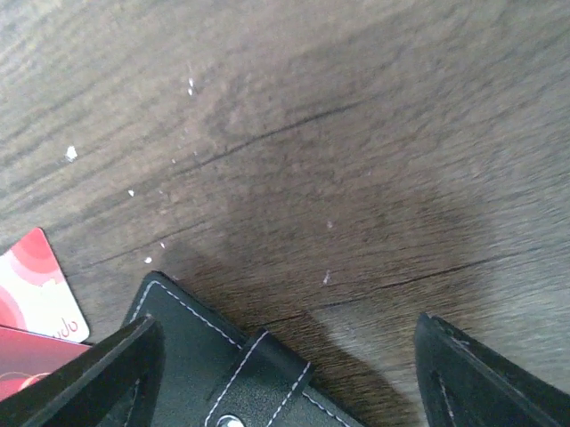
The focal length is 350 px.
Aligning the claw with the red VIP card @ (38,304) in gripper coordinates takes 11.2 cm to the left and 3.1 cm down.
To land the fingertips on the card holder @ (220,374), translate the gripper 2.2 cm to the left, 2.2 cm down and 0.6 cm forward.
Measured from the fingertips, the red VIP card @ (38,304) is 12.6 cm away.
